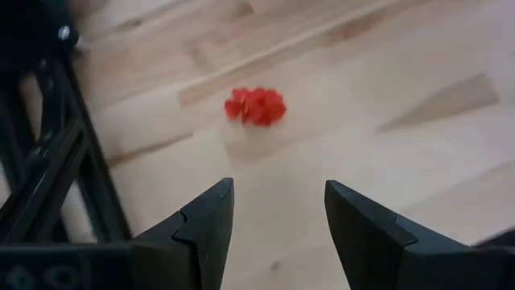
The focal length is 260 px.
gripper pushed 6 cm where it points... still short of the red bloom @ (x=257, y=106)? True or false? True.
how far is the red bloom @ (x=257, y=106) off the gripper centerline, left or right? Probably 12 mm left.
